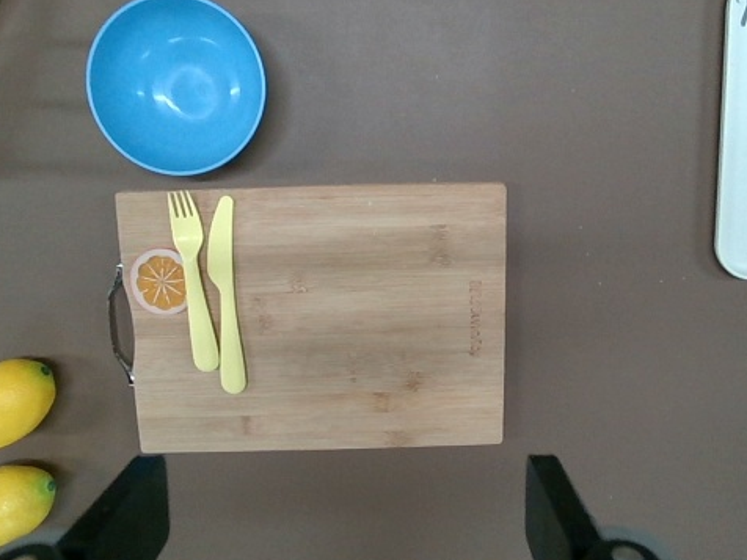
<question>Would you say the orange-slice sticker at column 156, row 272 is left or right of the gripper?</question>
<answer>left</answer>
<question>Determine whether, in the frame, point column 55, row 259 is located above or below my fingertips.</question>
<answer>above</answer>
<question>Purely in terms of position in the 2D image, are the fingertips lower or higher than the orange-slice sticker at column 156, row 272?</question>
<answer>lower</answer>
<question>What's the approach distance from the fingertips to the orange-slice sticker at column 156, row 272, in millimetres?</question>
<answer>about 359 millimetres</answer>
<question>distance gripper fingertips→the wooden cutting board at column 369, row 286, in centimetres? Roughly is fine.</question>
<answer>about 37 centimetres</answer>
